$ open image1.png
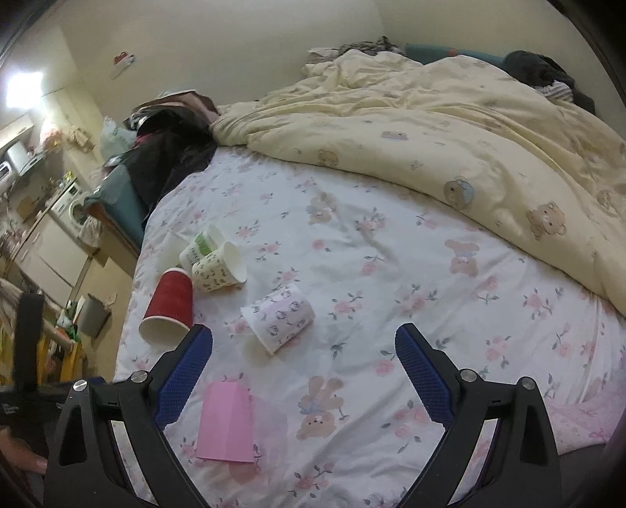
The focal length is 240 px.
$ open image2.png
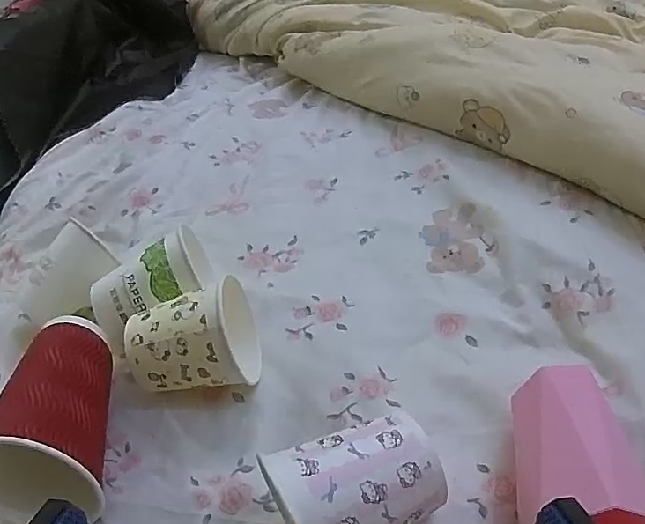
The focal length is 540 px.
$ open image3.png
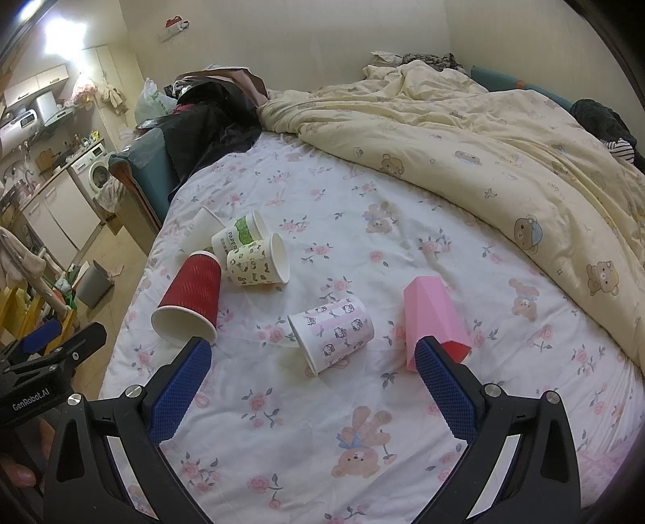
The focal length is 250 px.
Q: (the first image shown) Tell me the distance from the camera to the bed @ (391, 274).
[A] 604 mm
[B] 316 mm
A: [B] 316 mm
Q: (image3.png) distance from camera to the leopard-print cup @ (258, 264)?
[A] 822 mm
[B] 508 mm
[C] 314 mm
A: [C] 314 mm
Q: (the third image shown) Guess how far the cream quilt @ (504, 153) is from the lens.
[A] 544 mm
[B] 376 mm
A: [B] 376 mm
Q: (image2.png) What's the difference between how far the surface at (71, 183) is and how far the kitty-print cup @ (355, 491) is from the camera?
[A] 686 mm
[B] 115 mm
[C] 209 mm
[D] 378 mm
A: [D] 378 mm
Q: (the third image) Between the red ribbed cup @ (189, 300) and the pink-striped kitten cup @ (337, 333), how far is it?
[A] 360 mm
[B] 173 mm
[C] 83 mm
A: [B] 173 mm
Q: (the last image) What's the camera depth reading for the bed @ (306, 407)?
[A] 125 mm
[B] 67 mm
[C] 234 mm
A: [C] 234 mm
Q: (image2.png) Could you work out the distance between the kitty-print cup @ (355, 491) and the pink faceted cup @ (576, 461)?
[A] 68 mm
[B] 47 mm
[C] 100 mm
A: [C] 100 mm
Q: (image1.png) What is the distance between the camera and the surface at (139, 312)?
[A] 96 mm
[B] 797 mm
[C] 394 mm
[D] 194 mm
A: [C] 394 mm
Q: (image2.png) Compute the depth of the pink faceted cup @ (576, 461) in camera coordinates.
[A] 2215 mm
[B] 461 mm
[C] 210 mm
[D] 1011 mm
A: [C] 210 mm
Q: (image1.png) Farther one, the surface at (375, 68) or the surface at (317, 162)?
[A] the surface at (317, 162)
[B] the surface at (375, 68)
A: [B] the surface at (375, 68)
